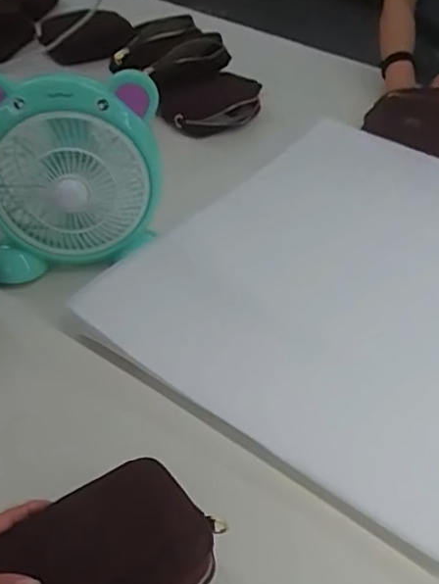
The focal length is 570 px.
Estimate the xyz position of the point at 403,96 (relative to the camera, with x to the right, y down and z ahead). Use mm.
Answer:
(332, -353, 1049)

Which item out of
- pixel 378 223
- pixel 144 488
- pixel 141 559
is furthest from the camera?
pixel 378 223

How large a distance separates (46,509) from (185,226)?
1.461 ft

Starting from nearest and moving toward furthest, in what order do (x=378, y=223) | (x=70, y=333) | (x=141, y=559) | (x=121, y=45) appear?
(x=141, y=559)
(x=70, y=333)
(x=378, y=223)
(x=121, y=45)

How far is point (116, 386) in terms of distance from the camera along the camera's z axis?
0.667 metres

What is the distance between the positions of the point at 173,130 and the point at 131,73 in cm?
39.2

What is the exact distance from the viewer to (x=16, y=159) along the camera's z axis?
70.6 cm

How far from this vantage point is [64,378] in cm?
68.3

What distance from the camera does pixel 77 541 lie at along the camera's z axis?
0.466 meters

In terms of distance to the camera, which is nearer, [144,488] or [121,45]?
[144,488]

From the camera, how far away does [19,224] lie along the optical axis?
745 millimetres

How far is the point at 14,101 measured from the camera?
2.076 feet

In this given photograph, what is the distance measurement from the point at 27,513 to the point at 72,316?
272mm

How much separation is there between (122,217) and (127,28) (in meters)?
0.478

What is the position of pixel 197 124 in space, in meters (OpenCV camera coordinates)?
(-0.040, -0.300, 1.031)

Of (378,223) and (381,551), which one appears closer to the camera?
(381,551)

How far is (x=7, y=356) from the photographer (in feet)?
2.303

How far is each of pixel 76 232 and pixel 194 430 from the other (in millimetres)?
304

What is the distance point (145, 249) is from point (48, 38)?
636 mm

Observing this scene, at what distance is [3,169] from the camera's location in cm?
71.7

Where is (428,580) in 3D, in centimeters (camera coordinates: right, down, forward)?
(19.5, 27.0, 53.0)

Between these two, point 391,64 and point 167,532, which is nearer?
point 167,532

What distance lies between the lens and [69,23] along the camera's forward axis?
1071 mm
